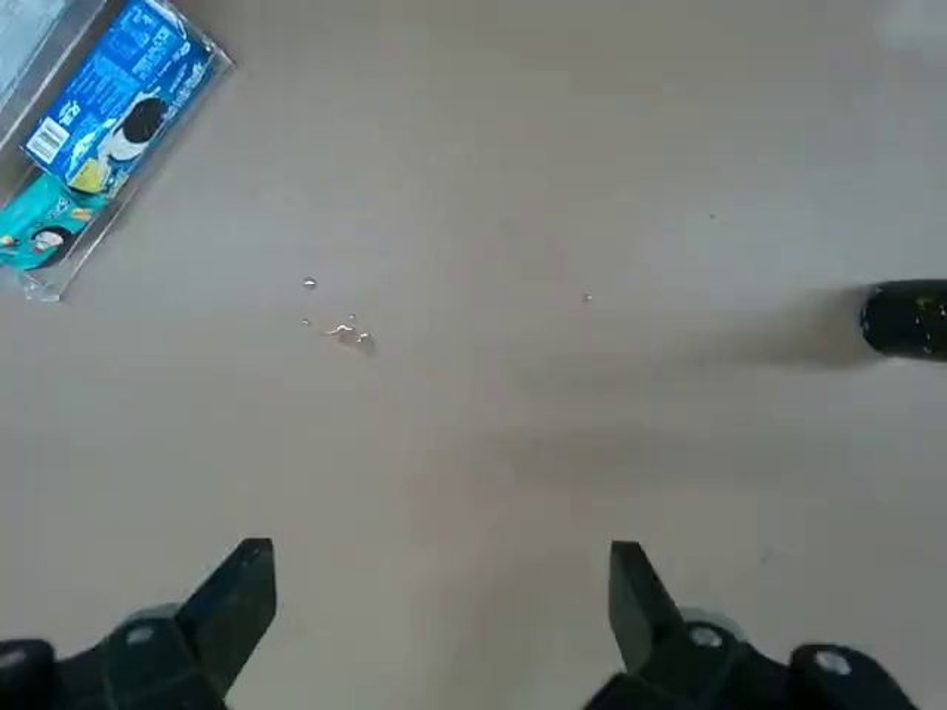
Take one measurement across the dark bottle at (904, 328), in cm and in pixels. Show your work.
Actual size ≈ 7.9 cm
Edge pixels: (904, 281), (904, 355)
Size in the image = 355 - 281 = 74 px
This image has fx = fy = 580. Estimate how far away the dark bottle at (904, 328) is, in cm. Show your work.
Distance from the camera = focal length * actual size / size in the image = 580 * 7.9 / 74 = 61.9 cm
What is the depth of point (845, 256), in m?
0.64
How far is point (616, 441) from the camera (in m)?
0.65
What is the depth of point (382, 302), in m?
0.61
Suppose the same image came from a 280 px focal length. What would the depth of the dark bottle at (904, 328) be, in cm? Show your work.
Distance from the camera = focal length * actual size / size in the image = 280 * 7.9 / 74 = 29.9 cm
